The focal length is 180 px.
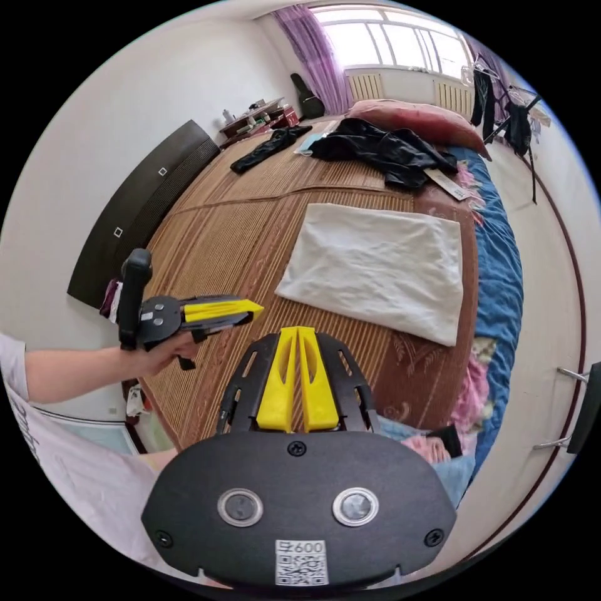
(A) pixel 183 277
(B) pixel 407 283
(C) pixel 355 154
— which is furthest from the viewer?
(A) pixel 183 277

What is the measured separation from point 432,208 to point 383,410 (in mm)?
496

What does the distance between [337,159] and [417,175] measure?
31.0 centimetres

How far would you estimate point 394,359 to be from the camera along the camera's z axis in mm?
310

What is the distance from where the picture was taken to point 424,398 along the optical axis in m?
0.267

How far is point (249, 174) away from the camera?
0.736m

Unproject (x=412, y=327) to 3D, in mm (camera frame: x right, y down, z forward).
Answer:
(212, 33, 298)

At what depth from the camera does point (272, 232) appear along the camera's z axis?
1.699 feet

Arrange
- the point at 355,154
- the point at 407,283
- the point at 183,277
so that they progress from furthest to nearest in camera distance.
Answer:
the point at 183,277 > the point at 355,154 > the point at 407,283

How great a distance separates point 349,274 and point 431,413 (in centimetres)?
33.6

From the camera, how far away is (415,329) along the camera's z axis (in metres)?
0.295

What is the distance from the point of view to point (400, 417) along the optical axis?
274 millimetres

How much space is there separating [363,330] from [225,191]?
0.942 metres

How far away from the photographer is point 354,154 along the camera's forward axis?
1.501 ft

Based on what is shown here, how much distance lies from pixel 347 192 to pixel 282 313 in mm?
400

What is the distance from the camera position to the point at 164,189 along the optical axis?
1077mm

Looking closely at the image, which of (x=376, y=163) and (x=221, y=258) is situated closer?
(x=376, y=163)

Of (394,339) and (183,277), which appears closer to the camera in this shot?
(394,339)

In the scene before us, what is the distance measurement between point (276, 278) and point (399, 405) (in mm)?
411

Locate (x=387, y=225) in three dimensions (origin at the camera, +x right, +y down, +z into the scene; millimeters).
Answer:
(202, -196, 358)

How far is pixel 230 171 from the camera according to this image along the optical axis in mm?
865

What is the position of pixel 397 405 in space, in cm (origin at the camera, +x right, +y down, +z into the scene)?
(18.5, 18.4, 28.4)

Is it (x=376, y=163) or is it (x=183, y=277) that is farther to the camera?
(x=183, y=277)
